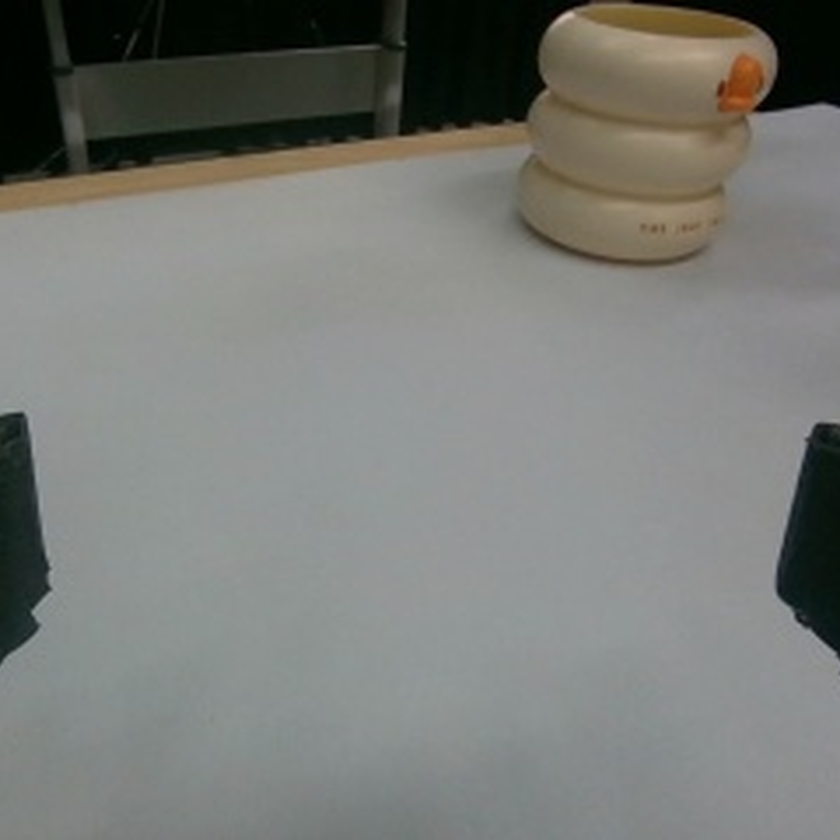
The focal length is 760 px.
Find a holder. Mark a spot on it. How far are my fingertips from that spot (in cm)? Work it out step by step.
Where the fingertips would meet: at (404, 470), depth: about 11.4 cm
Holder: at (645, 124), depth: about 32.6 cm
Ahead = object depth - fingertip depth = 32.6 - 11.4 = 21.2 cm
Right of the fingertips: about 12.2 cm
Down from the fingertips: about -13.5 cm
Total distance = sqrt(ahead^2 + right^2 + down^2) = sqrt(21.2^2 + 12.2^2 + (-13.5)^2) = 27.9 cm
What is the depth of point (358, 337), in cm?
30.5
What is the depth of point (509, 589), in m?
0.204
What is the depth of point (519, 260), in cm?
36.6
